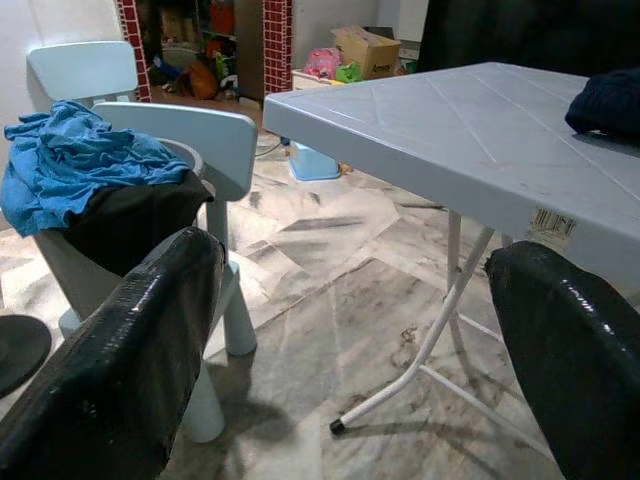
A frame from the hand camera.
Prompt: Of the surface at <28, 289> and the surface at <100, 178>, which has the smaller depth? Use a full sentence.
Response: Out of the surface at <28, 289> and the surface at <100, 178>, closest to the camera is the surface at <100, 178>.

Prompt: How far do you reckon the surface at <59, 181> is from the surface at <412, 154>? Use a full sentence.
Response: A straight line from the surface at <59, 181> to the surface at <412, 154> would be 476 mm long.

Prompt: Estimate the distance between the camera and the surface at <59, 181>. Use a full sentence.
Response: Seen from the camera, the surface at <59, 181> lies at a depth of 555 mm.

Prompt: Would you say the surface at <412, 154> is behind the surface at <453, 99>, depth-wise, from the camera's view? Write 1 for yes and 0 for no.
Response: 0

Prompt: Going by depth from the camera, is the surface at <604, 87> the nearer one relative to the surface at <96, 197>? Write 1 for yes and 0 for no.
Response: 1

